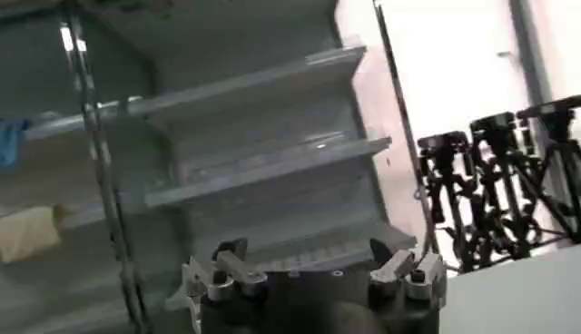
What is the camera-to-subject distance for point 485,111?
1673 millimetres

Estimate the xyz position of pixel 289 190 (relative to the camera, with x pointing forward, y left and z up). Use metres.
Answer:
(1.403, 0.011, -0.090)

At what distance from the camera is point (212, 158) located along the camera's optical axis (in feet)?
4.696

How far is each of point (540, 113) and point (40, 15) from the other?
78.46 inches

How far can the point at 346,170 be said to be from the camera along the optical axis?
1415 mm

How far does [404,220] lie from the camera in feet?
4.691

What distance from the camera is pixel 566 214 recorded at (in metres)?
1.317

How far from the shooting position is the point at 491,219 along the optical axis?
3.867ft

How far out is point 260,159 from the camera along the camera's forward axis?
142.9 cm

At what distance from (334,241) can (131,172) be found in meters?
0.806

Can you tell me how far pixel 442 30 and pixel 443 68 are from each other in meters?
0.217

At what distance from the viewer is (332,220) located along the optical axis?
1.403 meters

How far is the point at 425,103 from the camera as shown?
164.2 cm

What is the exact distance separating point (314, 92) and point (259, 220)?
66.8 centimetres

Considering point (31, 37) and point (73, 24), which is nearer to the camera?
point (73, 24)

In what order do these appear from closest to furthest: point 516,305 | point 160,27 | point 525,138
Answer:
point 516,305
point 160,27
point 525,138

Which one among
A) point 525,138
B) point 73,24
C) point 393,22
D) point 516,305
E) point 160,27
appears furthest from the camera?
point 393,22

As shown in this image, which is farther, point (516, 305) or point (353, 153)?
point (353, 153)

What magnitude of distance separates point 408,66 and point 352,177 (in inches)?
28.94

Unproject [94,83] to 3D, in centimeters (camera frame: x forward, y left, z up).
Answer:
(97.2, 64.3, 28.4)

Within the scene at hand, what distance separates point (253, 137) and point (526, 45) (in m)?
1.602

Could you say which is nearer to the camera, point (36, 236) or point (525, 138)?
point (36, 236)

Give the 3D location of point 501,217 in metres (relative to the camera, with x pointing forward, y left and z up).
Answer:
(1.200, -0.848, -0.188)
